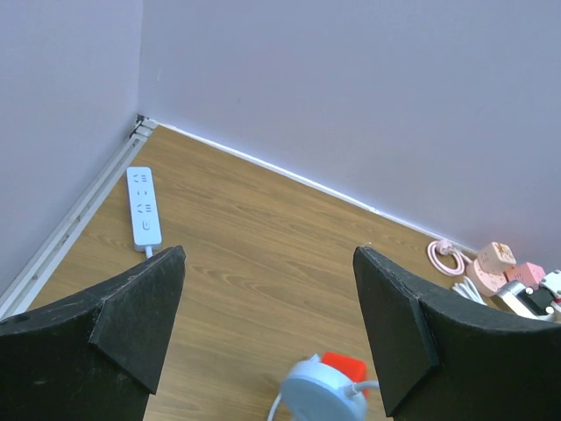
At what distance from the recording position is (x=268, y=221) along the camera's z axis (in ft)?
2.388

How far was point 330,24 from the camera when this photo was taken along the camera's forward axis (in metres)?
0.584

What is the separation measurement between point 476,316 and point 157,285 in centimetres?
9.5

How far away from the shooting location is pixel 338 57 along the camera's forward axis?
2.045 feet

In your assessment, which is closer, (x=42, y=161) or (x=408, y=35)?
(x=42, y=161)

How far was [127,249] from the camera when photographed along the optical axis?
0.574 m

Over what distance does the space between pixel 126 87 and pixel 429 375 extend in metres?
0.745

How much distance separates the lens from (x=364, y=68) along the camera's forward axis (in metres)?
0.631

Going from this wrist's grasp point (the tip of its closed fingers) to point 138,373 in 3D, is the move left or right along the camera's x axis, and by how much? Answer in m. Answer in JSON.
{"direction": "left", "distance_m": 0.037}

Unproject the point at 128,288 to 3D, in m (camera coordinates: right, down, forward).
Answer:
(-0.043, 0.021, 0.096)

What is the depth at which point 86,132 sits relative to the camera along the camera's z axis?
1.879 ft

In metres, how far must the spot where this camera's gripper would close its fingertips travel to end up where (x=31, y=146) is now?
0.449

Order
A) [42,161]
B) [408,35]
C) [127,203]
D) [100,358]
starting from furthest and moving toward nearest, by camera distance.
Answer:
[127,203]
[408,35]
[42,161]
[100,358]

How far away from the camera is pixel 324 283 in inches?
27.07

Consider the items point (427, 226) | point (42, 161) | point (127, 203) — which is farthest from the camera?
point (427, 226)

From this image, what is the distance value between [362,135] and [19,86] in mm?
587

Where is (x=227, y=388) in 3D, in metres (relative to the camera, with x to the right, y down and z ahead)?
(-0.083, 0.259, 0.510)

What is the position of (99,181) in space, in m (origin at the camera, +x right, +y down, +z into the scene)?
(-0.348, -0.065, 0.647)

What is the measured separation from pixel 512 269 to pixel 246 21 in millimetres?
848

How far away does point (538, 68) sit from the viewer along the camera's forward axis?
58.2 cm

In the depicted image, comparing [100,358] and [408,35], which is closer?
[100,358]

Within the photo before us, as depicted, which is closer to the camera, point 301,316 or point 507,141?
point 301,316

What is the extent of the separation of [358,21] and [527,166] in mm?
478

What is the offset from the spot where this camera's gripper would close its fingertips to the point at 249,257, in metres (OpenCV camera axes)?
(-0.059, 0.064, 0.509)

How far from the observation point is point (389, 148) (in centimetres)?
75.0

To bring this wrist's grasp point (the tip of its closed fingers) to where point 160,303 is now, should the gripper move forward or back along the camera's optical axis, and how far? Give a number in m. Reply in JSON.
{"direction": "back", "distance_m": 0.031}

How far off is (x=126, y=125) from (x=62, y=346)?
773 mm
